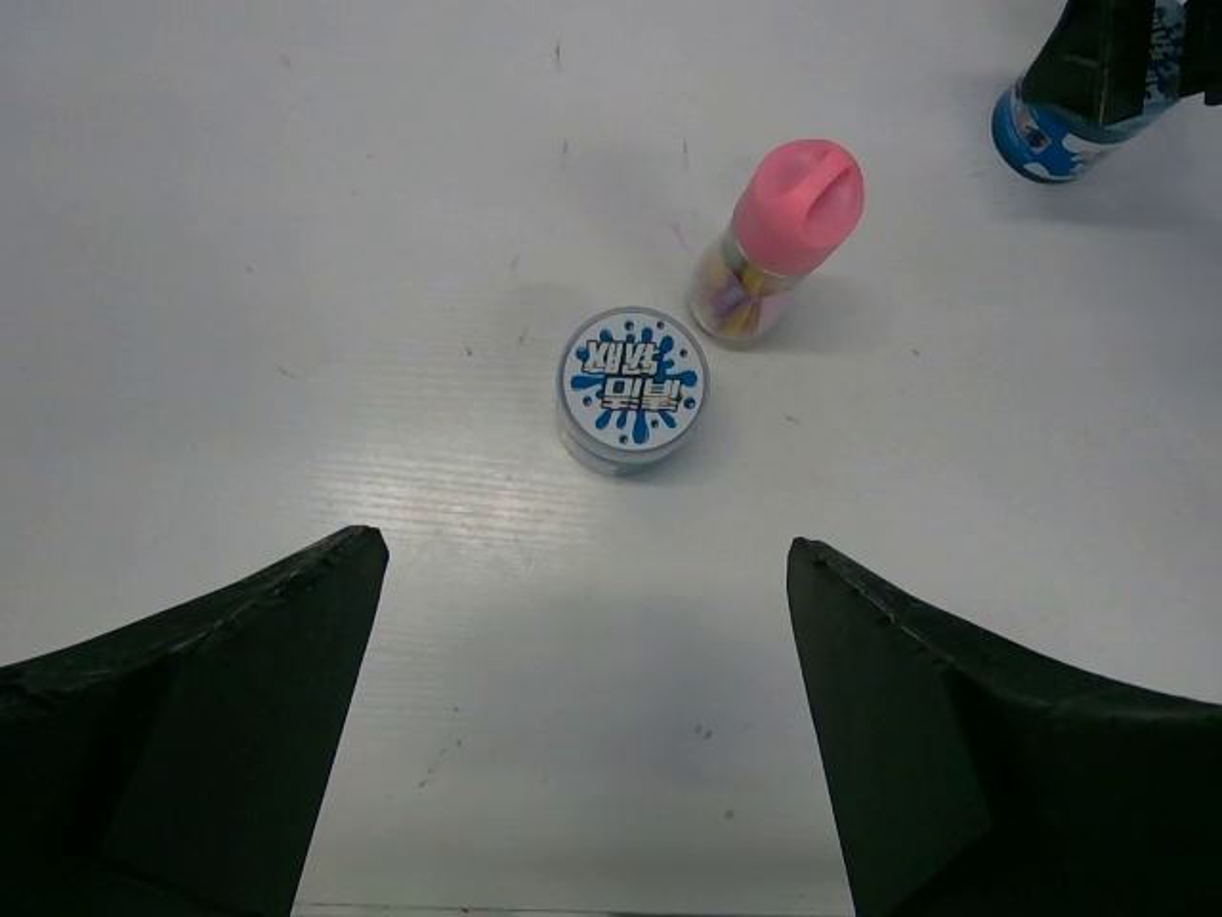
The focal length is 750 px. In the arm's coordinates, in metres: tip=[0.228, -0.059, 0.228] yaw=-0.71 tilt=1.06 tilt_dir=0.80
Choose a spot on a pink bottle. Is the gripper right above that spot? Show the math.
Pink bottle: at (804, 199)
Where the gripper would land: (555, 577)
Offset right in the picture ~ 0.080 m
Offset up in the picture ~ 0.126 m
Picture right, in the arm's axes = (cos(yaw), sin(yaw)) = (cos(-0.71), sin(-0.71)) = (0.758, -0.652)
Picture up, in the arm's axes = (-sin(yaw), cos(yaw)) = (0.652, 0.758)
Move = offset right * picture right + offset up * picture up = 0.080 * (0.758, -0.652) + 0.126 * (0.652, 0.758) = (0.143, 0.043) m
Goal = tip + move = (0.228, -0.059) + (0.143, 0.043) = (0.371, -0.016) m
Length of the move = sqrt(0.143**2 + 0.043**2) = 0.149 m
Lined up (within 0.02 m)? 0.149 >= 0.02, so no
